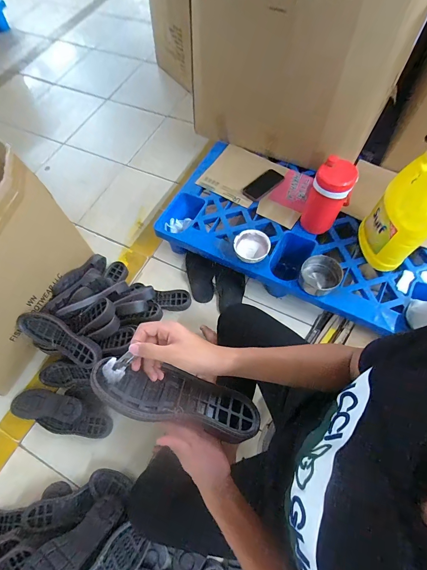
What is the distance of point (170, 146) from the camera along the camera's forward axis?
143.8cm

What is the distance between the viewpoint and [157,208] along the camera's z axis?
1.277 metres

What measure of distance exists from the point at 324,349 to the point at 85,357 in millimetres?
647

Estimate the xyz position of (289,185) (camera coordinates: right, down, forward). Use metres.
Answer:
(0.278, -0.355, 1.117)

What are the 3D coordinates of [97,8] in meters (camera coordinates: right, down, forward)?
(-0.804, -1.826, 2.082)

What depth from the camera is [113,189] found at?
1371 millimetres

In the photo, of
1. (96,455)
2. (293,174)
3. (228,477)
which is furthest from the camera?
(293,174)

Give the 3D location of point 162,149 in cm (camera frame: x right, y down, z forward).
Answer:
(-26.2, -64.1, 144.0)

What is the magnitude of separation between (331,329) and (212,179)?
735 mm

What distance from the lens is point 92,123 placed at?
1824 mm

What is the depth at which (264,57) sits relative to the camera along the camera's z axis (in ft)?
3.573

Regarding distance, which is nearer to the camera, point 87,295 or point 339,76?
point 87,295

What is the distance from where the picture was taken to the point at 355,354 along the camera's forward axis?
41.1 cm

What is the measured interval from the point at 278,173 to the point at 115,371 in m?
1.025

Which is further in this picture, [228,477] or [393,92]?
[393,92]

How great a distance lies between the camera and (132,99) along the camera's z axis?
5.568 feet

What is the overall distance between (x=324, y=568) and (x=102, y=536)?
25.78 inches

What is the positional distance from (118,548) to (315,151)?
1892mm

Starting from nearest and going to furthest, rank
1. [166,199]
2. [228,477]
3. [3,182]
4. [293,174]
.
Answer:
[228,477] < [3,182] < [293,174] < [166,199]

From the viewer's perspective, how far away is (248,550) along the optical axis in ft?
1.037

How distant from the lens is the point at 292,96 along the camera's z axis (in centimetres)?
130.0

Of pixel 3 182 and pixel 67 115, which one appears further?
pixel 67 115

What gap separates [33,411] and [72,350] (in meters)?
0.283
